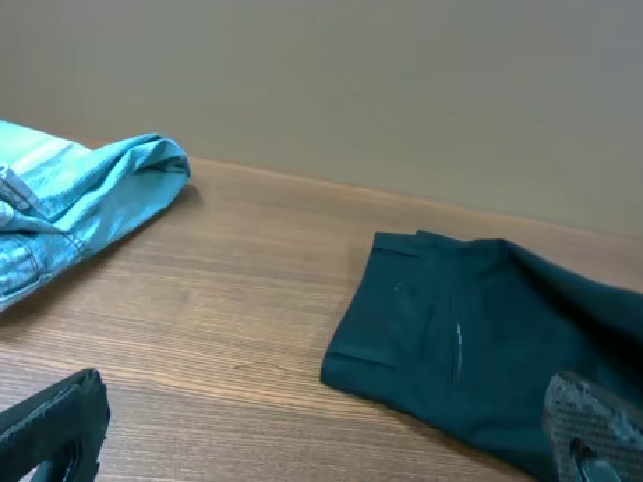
[INFO] end effector tip to the garment at x=11, y=202 distance (m): 0.312
[INFO] sideways move to the cloth at x=473, y=319 (m; positive means right): 0.130
